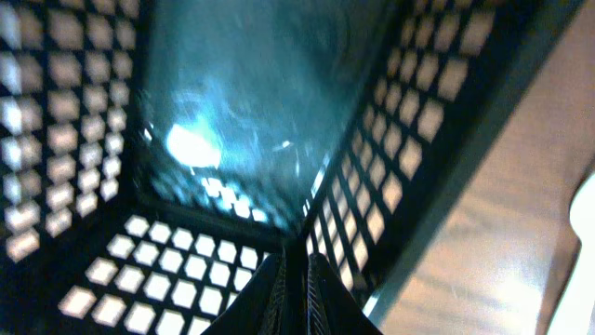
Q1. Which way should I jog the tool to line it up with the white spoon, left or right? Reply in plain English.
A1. Right.

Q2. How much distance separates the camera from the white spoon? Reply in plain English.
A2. It's about 20.2 cm away.

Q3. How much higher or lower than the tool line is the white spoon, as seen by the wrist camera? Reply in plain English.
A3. Roughly 10.8 cm down.

